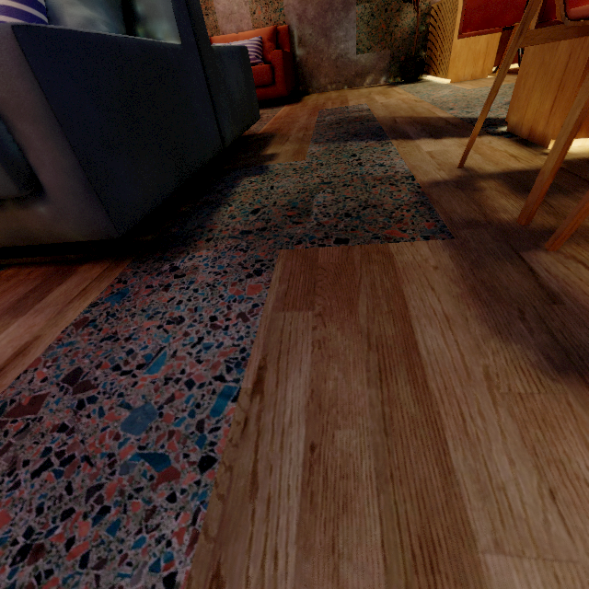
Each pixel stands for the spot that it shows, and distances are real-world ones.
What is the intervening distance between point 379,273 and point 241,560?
1.99 feet

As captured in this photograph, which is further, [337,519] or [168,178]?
[168,178]

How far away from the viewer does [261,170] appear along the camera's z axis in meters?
1.62

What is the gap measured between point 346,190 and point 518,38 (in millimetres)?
699

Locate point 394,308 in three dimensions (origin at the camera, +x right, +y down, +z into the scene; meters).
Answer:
(0.22, 0.03, 0.64)

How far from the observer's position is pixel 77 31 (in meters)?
0.75

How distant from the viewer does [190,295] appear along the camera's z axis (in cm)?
78

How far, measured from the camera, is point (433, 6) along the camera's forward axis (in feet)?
12.9

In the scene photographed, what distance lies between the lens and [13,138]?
0.74 metres

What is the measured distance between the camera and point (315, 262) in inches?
32.4

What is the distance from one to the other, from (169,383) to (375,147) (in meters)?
1.67

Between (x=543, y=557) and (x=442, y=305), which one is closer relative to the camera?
(x=543, y=557)

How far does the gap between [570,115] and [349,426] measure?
89 cm

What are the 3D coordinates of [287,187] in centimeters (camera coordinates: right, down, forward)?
(-3, -49, 135)

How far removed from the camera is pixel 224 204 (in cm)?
128

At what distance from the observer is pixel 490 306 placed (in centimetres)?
60

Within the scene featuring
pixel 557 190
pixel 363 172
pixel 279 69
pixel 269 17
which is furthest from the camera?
pixel 269 17

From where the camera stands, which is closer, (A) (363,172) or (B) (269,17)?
(A) (363,172)

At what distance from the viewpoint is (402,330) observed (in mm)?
585

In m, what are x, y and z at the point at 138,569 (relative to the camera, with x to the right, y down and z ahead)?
(-0.19, 0.33, 0.35)

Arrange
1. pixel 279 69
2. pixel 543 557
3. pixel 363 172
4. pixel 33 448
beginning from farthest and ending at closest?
pixel 279 69
pixel 363 172
pixel 33 448
pixel 543 557

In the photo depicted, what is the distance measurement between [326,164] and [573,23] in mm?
961

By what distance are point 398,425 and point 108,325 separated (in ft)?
2.25
